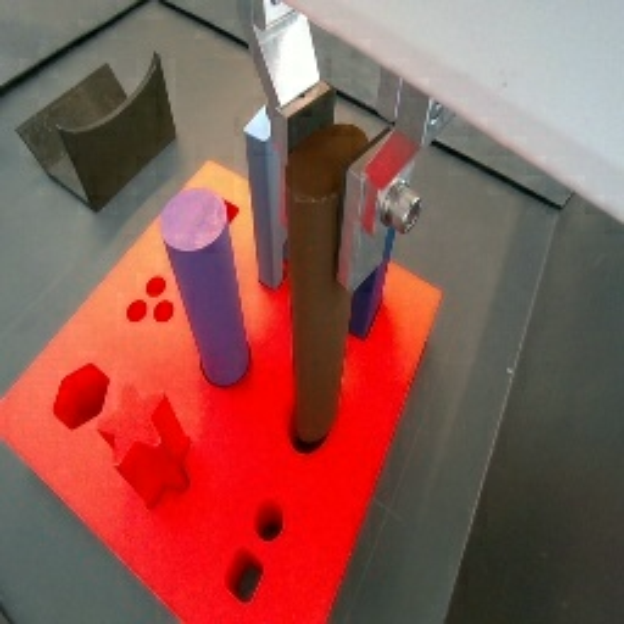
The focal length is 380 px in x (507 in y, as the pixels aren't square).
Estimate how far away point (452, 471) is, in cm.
28.2
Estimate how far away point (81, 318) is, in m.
0.276
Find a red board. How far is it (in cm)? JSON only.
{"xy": [262, 505], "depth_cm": 22.5}
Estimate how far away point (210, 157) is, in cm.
43.6
